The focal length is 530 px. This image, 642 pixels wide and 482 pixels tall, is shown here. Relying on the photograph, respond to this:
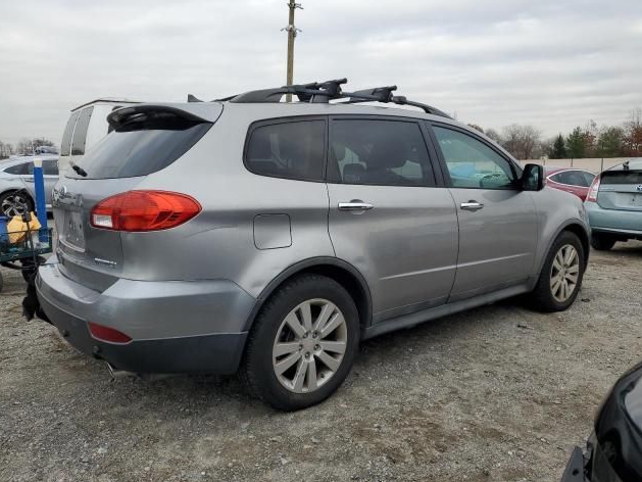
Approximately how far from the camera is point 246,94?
3.00 meters

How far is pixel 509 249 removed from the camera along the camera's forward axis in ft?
13.3

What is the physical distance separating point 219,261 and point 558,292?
3358 mm

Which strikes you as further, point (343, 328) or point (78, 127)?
point (78, 127)

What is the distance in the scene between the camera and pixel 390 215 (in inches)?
125

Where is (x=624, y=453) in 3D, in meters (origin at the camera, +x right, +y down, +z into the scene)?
(0.74, 0.52, 1.30)

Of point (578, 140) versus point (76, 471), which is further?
point (578, 140)

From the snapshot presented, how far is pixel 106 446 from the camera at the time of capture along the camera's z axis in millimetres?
2585

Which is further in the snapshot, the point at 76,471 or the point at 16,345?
the point at 16,345

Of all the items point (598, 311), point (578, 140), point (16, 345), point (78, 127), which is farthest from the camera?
point (578, 140)

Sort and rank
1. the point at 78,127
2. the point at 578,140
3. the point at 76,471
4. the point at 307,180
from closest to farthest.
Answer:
the point at 76,471
the point at 307,180
the point at 78,127
the point at 578,140

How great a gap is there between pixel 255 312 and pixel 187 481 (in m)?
0.80

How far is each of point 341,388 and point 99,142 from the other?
82.2 inches

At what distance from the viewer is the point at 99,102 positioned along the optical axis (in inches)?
378

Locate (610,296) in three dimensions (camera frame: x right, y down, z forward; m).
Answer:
(2.88, 0.55, 5.27)

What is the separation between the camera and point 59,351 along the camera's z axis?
3752mm

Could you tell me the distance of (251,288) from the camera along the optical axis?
101 inches

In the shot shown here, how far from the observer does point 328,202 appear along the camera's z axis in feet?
9.48

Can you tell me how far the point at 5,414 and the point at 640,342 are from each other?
4.26 meters

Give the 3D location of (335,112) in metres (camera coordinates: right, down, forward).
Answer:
(0.09, -0.77, 3.19)

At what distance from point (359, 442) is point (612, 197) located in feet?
21.5

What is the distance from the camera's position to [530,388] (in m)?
3.20

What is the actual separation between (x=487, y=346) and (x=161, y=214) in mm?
2599
